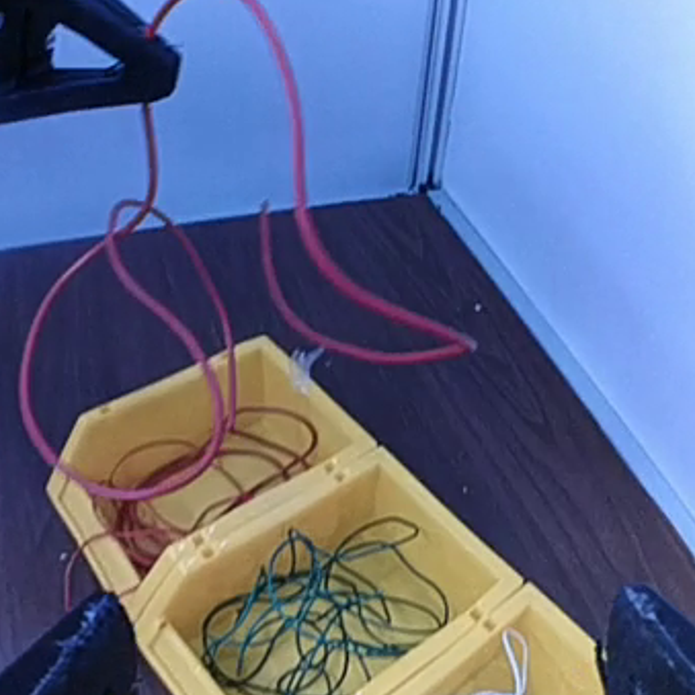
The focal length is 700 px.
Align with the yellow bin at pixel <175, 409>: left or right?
left
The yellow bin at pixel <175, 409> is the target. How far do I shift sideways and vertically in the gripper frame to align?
12.5cm to the left, 17.8cm down
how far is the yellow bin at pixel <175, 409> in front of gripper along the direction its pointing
30.2cm
